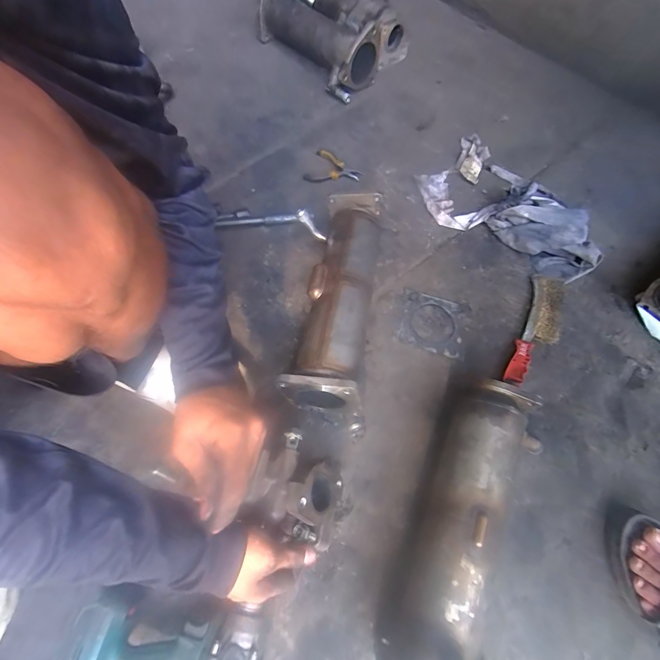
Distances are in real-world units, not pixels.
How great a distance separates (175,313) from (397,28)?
816 millimetres

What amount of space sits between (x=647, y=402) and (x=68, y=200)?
703mm

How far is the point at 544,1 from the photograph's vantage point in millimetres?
746

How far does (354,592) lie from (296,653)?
92mm

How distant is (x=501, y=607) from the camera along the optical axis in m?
0.412

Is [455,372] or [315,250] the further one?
[315,250]

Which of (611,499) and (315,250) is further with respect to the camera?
(315,250)

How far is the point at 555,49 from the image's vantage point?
79.1 cm

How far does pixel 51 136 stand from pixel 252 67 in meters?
0.901

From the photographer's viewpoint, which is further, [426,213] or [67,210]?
[426,213]

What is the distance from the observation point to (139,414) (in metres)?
0.513

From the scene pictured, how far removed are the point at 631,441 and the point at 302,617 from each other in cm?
51.0

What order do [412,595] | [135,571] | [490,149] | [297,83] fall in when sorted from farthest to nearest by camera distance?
1. [297,83]
2. [490,149]
3. [412,595]
4. [135,571]

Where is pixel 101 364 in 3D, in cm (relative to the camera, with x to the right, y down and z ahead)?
(-25.4, 3.8, 37.3)

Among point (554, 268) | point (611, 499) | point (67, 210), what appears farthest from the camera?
point (554, 268)

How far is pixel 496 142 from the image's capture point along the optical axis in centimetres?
70.4

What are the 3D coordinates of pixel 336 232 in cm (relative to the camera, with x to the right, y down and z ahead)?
(1.0, -15.8, 54.3)

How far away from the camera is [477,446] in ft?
1.307

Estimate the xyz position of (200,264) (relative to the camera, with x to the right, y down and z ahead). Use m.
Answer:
(-0.125, -0.064, 0.326)

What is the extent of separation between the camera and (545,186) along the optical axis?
65.9 centimetres

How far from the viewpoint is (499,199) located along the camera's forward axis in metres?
0.645

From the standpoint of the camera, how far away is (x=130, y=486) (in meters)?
0.308

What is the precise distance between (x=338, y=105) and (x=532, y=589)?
3.039 feet
